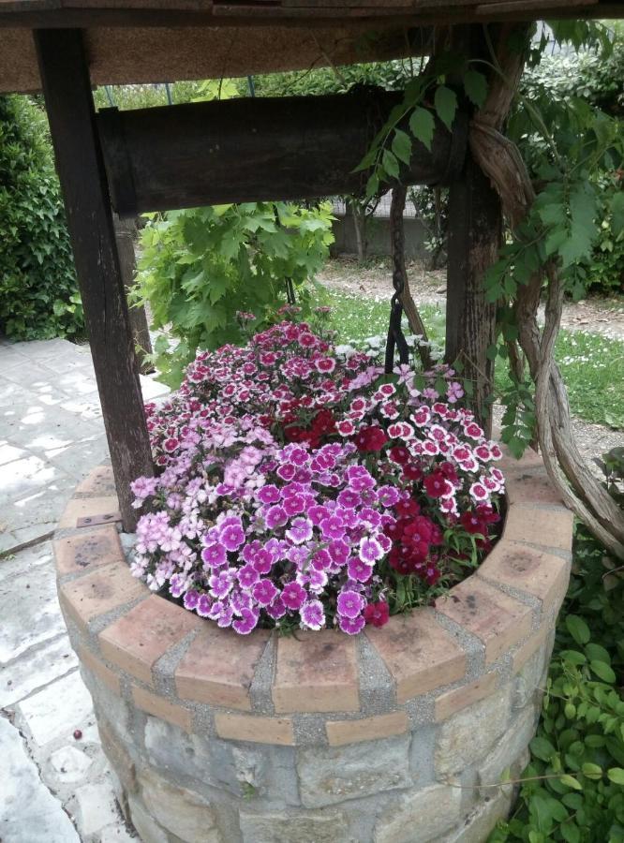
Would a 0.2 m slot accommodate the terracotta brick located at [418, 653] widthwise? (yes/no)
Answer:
yes
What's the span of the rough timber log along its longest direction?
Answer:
about 0.58 m
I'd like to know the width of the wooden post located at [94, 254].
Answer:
about 0.07 m
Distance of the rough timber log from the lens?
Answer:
about 1.51 m
